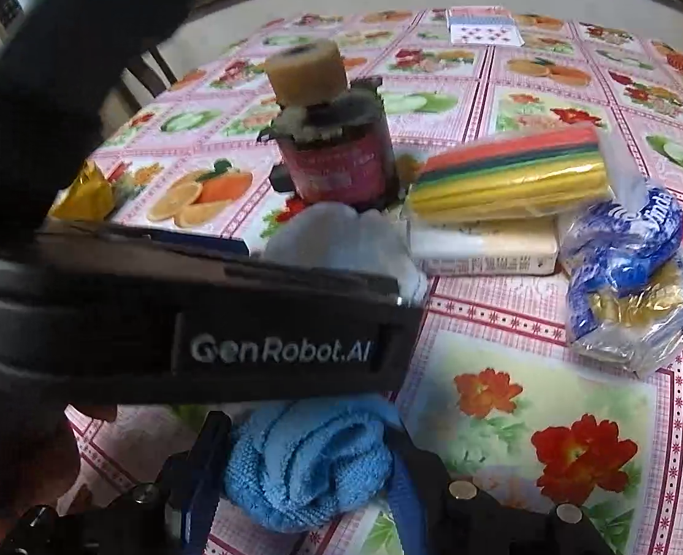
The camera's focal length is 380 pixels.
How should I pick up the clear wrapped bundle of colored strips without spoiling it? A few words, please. Grip gently, without squeezing hard.
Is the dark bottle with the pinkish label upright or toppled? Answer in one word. Upright
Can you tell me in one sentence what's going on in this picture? A black gripper marked GenRobot.AI holds a blue cloth over a table with a fruit-and-flower tablecloth, where a bottle, wrapped items and playing cards are also lying.
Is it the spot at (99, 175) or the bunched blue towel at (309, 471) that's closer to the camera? bunched blue towel at (309, 471)
